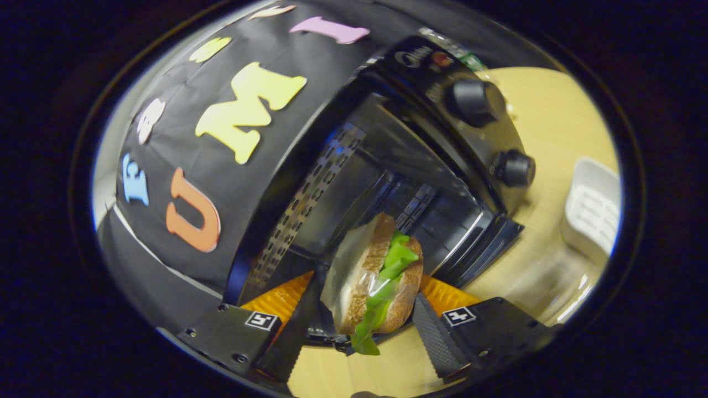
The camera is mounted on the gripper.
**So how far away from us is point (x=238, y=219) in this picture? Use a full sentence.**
The z-distance from the camera to point (x=238, y=219) is 48.1 cm.

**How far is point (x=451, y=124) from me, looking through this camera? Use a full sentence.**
From the viewpoint of this photo, point (x=451, y=124) is 7.7 cm away.

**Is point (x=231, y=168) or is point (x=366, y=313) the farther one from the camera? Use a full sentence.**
Of point (x=231, y=168) and point (x=366, y=313), the one with the larger depth is point (x=231, y=168).

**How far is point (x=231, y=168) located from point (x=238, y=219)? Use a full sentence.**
Between point (x=231, y=168) and point (x=238, y=219), the distance is 18.4 cm.

